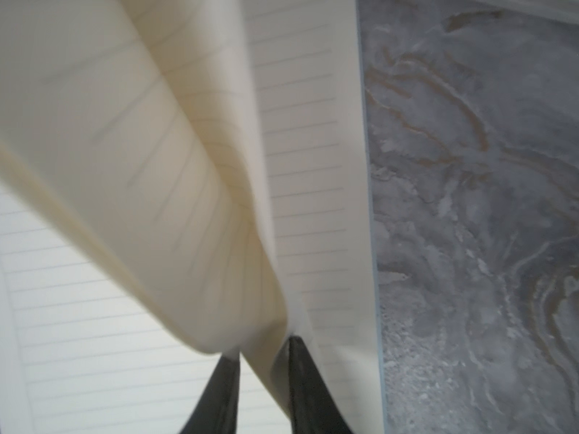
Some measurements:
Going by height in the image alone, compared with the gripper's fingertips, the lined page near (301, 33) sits higher.
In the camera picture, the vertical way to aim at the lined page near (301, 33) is up.
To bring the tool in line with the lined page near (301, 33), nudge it right.
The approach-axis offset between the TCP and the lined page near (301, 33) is 0.061 m.
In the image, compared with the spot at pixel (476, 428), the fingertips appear higher.
